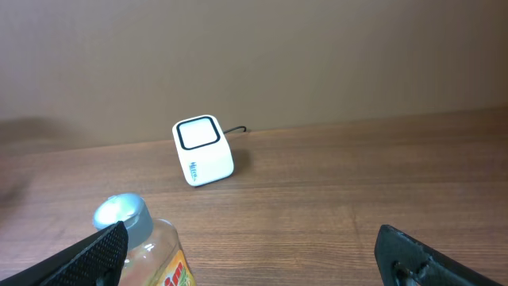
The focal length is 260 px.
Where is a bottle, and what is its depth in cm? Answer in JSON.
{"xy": [155, 266], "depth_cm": 16.9}
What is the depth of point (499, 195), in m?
0.333
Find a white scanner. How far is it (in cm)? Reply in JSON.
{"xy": [203, 150], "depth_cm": 45.1}
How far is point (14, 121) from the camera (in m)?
0.703
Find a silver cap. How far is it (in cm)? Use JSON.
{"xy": [124, 207], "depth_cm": 16.0}
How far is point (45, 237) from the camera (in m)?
0.400
